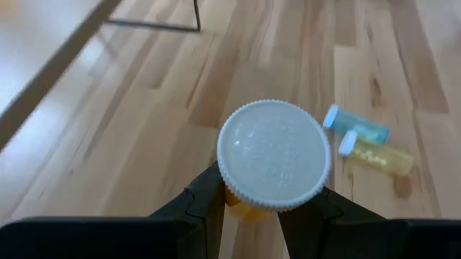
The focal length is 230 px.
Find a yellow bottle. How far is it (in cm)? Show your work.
Pixel: (382, 157)
Edges: (372, 165), (380, 145)
Apparent span = √((380 − 372)² + (165 − 145)²) = 22 px
Physical span ≈ 2.3 cm
Distance = focal length × physical span ÷ apparent span = 230 × 2.3 ÷ 22 = 24.0 cm
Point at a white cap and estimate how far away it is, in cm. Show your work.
Pixel: (274, 157)
Edges: (217, 155), (330, 155)
Apparent span = 330 − 217 = 113 px
Physical span ≈ 3.1 cm
Distance = focal length × physical span ÷ apparent span = 230 × 3.1 ÷ 113 = 6.3 cm
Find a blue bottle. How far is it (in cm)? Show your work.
Pixel: (343, 121)
Edges: (327, 114), (387, 137)
Apparent span = √((387 − 327)² + (137 − 114)²) = 64 px
Physical span ≈ 6.4 cm
Distance = focal length × physical span ÷ apparent span = 230 × 6.4 ÷ 64 = 23.0 cm
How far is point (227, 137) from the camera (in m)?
0.067
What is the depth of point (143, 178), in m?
0.243
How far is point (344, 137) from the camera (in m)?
0.248
